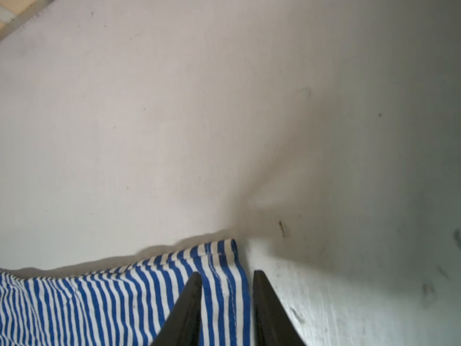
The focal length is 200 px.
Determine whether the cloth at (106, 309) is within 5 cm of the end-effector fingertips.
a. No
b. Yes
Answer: a.
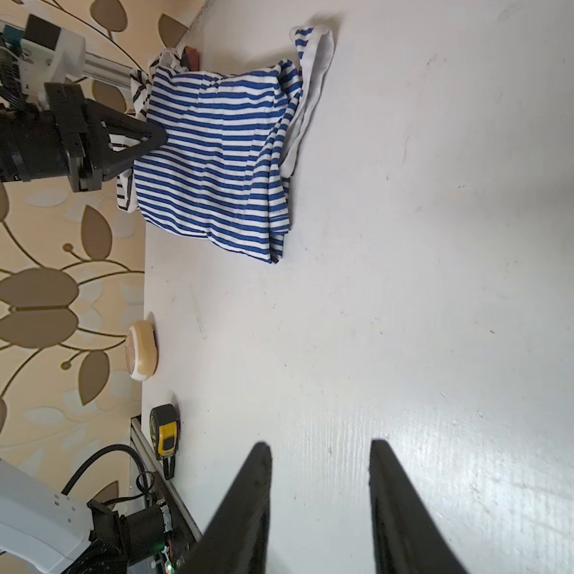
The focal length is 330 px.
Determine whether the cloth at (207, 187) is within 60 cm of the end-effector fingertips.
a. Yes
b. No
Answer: a.
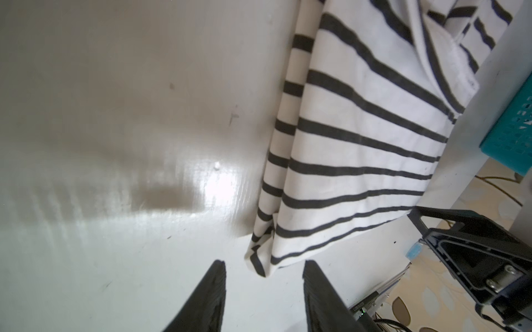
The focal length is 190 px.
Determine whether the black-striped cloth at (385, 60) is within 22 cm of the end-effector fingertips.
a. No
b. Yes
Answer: b.
